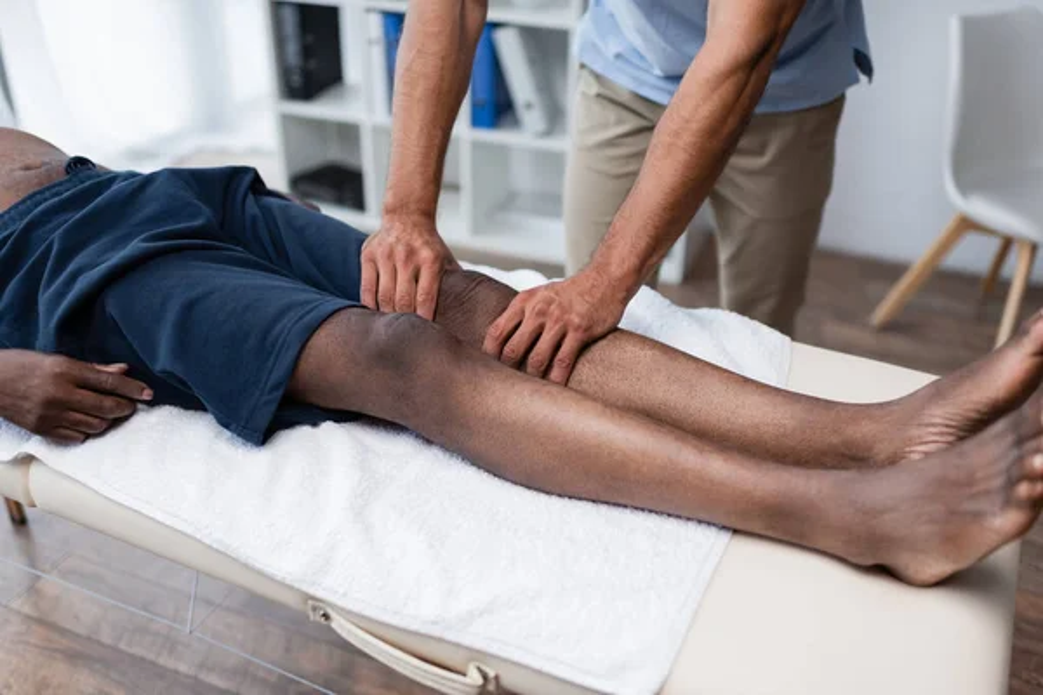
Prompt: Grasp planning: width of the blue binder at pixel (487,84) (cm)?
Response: Probably around 8.7 centimetres.

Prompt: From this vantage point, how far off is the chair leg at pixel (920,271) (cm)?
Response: About 353.7 centimetres.

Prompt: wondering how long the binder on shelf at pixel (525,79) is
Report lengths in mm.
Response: I make the binder on shelf at pixel (525,79) about 282 millimetres.

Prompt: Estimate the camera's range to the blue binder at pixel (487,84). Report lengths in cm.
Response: The depth is 374.7 centimetres.

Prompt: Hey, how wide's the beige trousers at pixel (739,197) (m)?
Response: About 0.344 metres, judging by the image.

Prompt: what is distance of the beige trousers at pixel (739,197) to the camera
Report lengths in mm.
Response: The camera is 2731 millimetres from the beige trousers at pixel (739,197).

